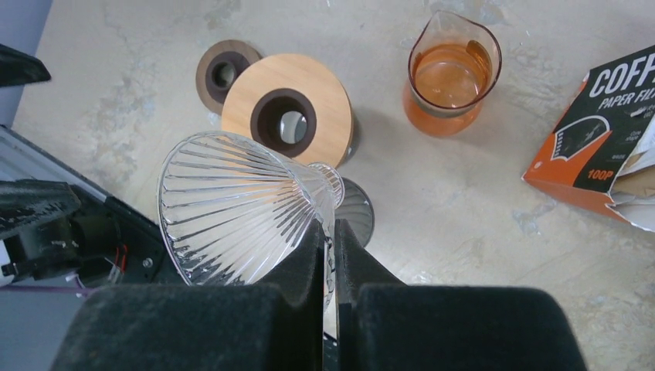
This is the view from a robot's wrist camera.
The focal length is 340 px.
<question>In this image, is the round wooden stand at x=288, y=108 over 200 millimetres away from the camera? (yes/no)</question>
<answer>Yes</answer>
<question>How far does the orange coffee filter box at x=603, y=131 sit from pixel x=567, y=164 in mm? Number only.</question>
<answer>37</answer>
<question>How far is the orange coffee filter box at x=603, y=131 from where the picture was taken in mm? Number only.</question>
<answer>282</answer>
